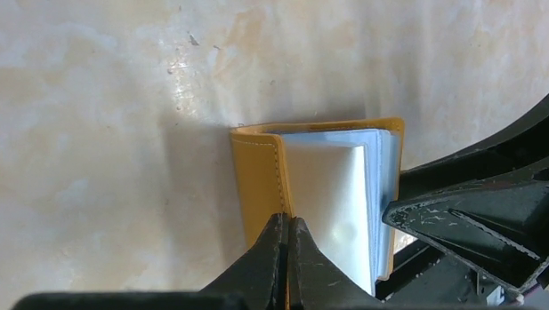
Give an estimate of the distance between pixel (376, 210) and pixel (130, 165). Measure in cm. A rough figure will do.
around 13 centimetres
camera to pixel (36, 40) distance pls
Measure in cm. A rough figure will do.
around 14 centimetres
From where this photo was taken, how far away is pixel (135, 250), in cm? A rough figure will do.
around 18 centimetres
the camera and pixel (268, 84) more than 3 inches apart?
yes
